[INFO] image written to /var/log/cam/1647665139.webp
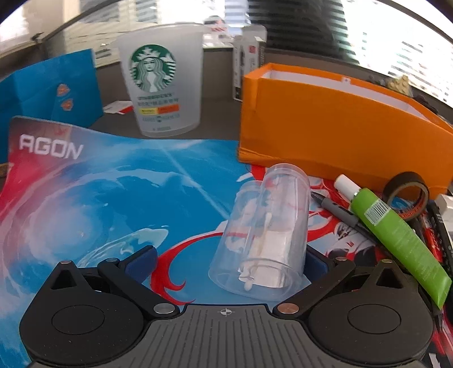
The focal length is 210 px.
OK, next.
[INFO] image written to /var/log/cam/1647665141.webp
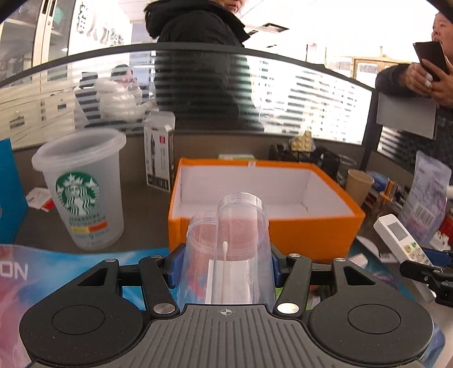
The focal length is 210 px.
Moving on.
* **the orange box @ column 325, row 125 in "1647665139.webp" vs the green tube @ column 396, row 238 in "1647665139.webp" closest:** The green tube.
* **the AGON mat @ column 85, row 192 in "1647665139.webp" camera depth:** 21.7cm.
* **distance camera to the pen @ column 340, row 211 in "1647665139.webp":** 17.8cm.
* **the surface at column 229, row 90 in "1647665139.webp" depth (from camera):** 48.7cm.
